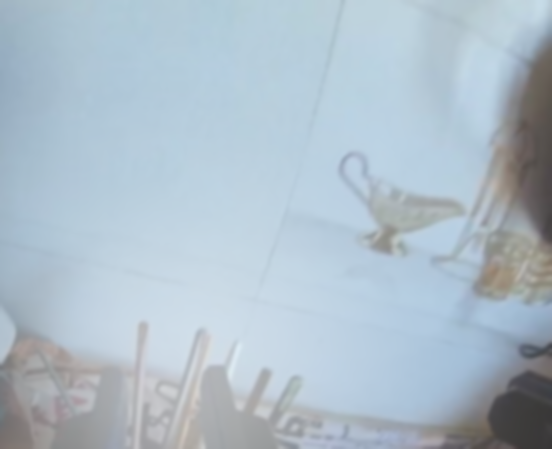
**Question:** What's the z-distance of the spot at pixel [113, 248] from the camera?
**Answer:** 0.380 meters

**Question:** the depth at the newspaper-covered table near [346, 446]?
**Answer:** 0.490 meters

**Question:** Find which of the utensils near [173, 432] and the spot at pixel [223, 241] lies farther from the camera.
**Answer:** the spot at pixel [223, 241]

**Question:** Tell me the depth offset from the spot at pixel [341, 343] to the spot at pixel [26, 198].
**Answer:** -0.092 meters

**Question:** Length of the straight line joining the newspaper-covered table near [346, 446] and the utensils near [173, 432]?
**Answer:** 0.287 meters

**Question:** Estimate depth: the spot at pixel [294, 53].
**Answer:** 0.326 meters

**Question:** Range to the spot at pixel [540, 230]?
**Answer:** 0.409 meters

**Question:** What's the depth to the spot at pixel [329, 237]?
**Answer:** 0.393 meters

